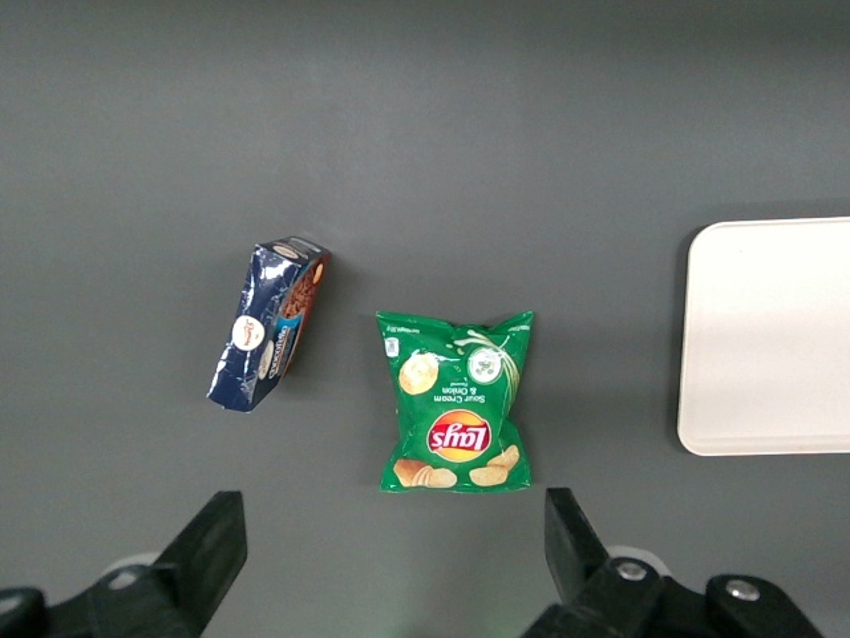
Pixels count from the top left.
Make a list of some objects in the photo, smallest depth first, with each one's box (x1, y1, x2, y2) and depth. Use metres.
1. dark blue snack box: [207, 237, 331, 412]; 0.447 m
2. green chip bag: [376, 311, 534, 493]; 0.515 m
3. white tray: [679, 217, 850, 456]; 0.565 m

